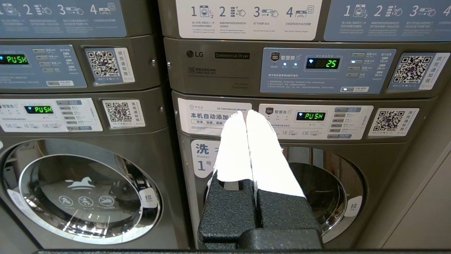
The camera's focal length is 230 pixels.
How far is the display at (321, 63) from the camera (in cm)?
51.2
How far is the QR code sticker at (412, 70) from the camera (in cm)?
53.7
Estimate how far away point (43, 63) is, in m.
0.54
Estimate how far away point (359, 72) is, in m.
0.51
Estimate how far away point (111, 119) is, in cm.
63.9
